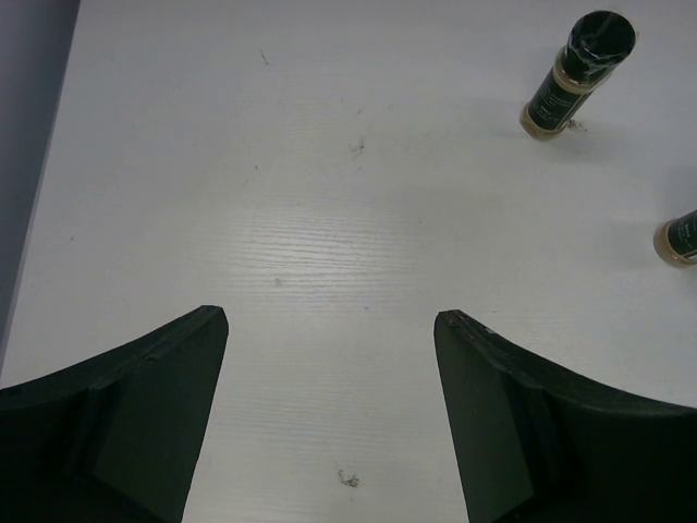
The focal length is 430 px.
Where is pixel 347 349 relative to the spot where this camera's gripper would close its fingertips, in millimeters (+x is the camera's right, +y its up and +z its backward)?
(9, -46, -184)

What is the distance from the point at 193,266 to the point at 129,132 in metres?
0.146

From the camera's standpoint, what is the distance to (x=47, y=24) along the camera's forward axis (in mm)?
423

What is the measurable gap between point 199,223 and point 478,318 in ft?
0.799

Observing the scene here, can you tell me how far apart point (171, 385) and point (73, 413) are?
3.8 centimetres

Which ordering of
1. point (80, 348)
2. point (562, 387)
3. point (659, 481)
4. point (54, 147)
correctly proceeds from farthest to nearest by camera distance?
point (54, 147) > point (80, 348) > point (562, 387) > point (659, 481)

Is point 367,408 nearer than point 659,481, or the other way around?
point 659,481

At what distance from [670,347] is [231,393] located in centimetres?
34.3

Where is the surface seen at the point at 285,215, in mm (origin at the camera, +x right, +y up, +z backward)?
(-49, 45, -362)

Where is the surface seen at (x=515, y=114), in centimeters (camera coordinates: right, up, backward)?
(15.5, 13.8, -38.1)

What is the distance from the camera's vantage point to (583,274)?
344 millimetres

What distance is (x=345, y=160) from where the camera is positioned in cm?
37.3

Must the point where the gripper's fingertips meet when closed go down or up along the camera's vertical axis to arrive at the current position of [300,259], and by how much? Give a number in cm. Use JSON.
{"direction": "up", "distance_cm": 2.4}

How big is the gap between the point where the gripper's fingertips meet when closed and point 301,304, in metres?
0.196

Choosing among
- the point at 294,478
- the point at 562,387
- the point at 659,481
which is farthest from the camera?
the point at 294,478

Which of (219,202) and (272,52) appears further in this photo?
(272,52)

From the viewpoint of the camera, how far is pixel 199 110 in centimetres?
38.9

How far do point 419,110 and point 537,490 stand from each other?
359 mm

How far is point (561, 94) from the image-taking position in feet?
1.048

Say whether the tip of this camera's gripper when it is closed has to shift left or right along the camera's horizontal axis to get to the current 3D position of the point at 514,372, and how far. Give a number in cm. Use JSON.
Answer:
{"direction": "right", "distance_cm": 4.2}

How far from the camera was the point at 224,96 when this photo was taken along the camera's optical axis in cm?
39.2

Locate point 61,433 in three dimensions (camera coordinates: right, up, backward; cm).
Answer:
(-4.1, -2.4, -6.1)

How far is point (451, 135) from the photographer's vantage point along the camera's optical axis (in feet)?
1.237

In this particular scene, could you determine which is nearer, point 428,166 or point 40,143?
point 428,166

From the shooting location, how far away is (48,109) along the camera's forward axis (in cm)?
40.9

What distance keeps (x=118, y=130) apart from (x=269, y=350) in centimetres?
24.7

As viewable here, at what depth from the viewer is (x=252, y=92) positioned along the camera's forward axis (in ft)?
1.288
